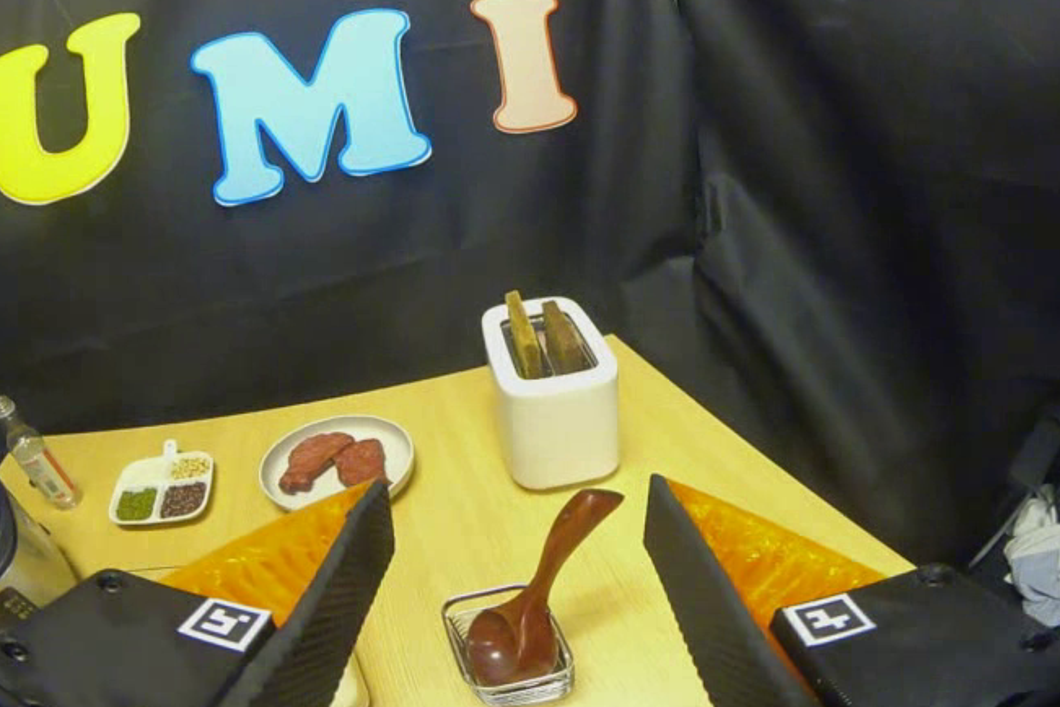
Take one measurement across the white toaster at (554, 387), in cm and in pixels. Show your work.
Physical size ≈ 11.7 cm
Edges: (496, 398), (618, 376)
Size in the image = √((618 − 496)² + (398 − 376)²) = 124 px
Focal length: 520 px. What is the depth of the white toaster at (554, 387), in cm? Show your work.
Distance = focal length × physical size ÷ size in the image = 520 × 11.7 ÷ 124 = 49.1 cm
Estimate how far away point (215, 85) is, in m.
0.688
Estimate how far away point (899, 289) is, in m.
0.711
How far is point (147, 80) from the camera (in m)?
0.641
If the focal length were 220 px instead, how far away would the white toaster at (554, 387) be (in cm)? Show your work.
Distance = focal length × physical size ÷ size in the image = 220 × 11.7 ÷ 124 = 20.8 cm
